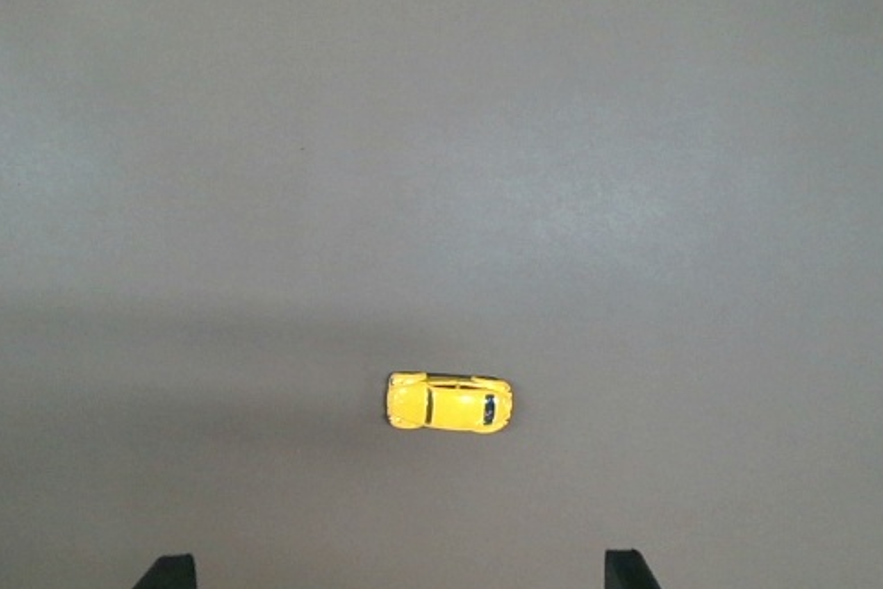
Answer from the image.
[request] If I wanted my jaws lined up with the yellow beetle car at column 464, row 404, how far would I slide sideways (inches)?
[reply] right by 1.1in
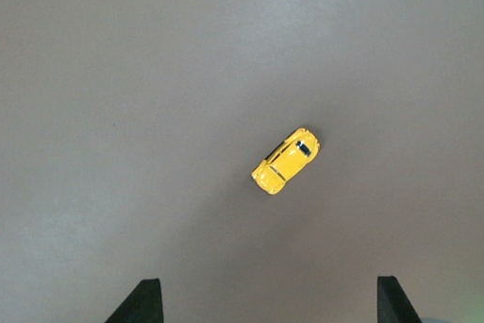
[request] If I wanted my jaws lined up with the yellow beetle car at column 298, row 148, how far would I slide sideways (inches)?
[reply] right by 0.7in
